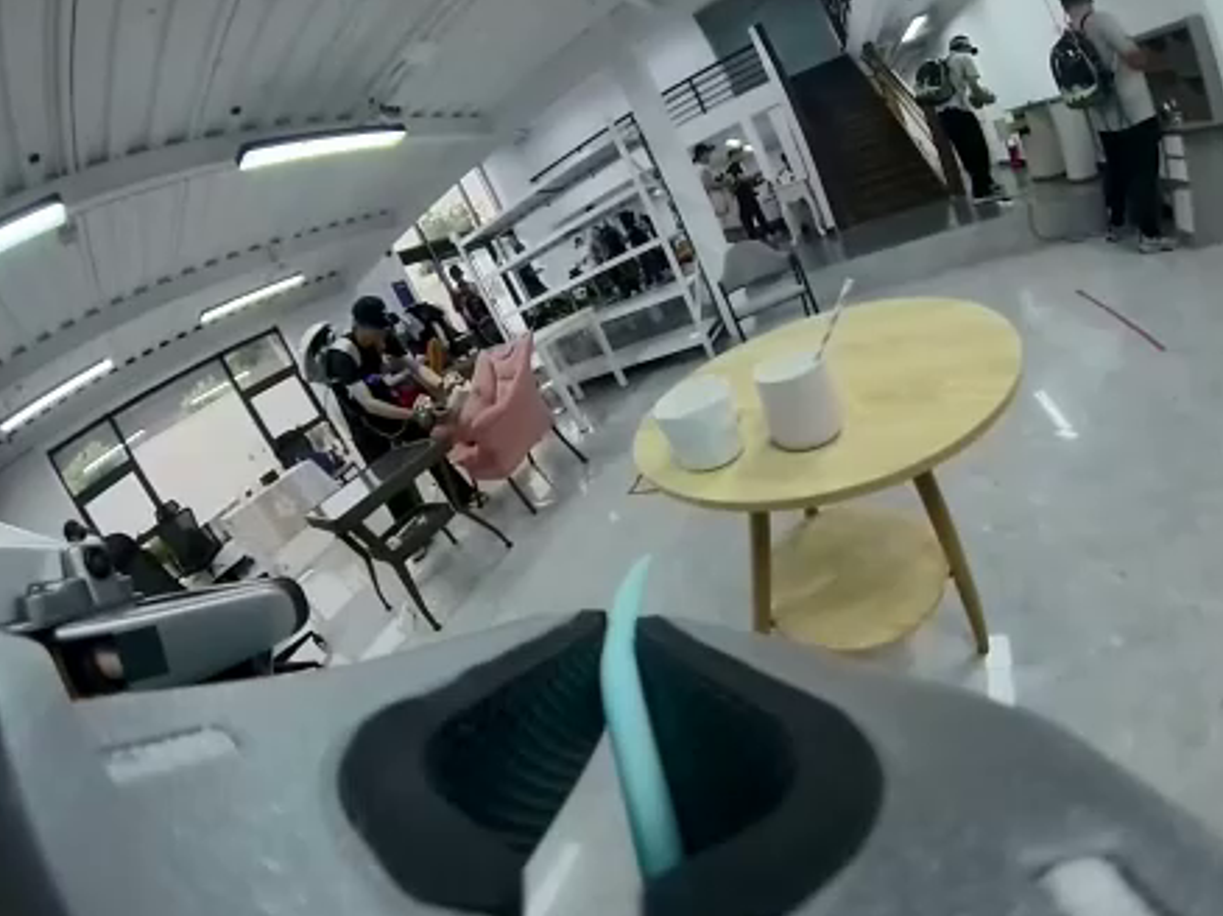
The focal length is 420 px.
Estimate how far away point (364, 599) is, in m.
2.254
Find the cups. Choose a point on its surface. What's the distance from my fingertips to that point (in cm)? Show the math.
Where the fingertips would meet: at (586, 608), depth ≈ 10.7 cm
Cups: at (696, 423), depth ≈ 48.4 cm
Ahead = object depth − fingertip depth = 48.4 − 10.7 = 37.7 cm
Right of the fingertips ≈ 10.4 cm
Down from the fingertips ≈ -3.8 cm
Total distance = √(ahead² + right² + down²) = √(37.7² + 10.4² + (-3.8)²) = 39.3 cm
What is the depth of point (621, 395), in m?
3.545
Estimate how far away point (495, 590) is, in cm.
182.2
